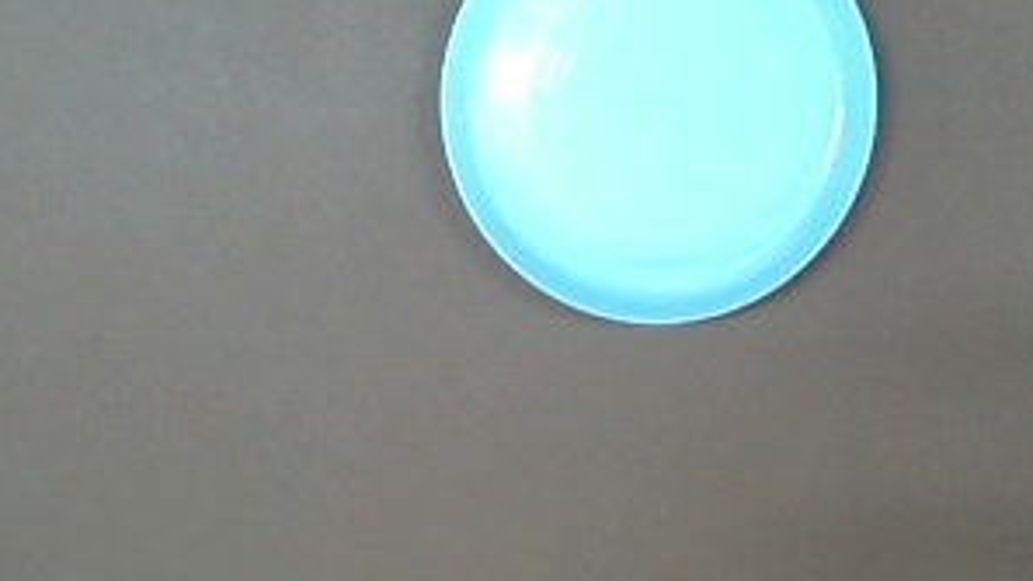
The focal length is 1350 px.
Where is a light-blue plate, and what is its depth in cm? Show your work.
Location: (659, 85)
Endpoints: (443, 100), (874, 100)
Span in pixels = 874 − 443 = 431 px
Physical span ≈ 18.4 cm
Depth = focal length × physical span ÷ span in pixels = 1350 × 18.4 ÷ 431 = 57.6 cm
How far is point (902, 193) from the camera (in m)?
0.591
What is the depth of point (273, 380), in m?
0.621
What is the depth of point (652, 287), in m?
0.595
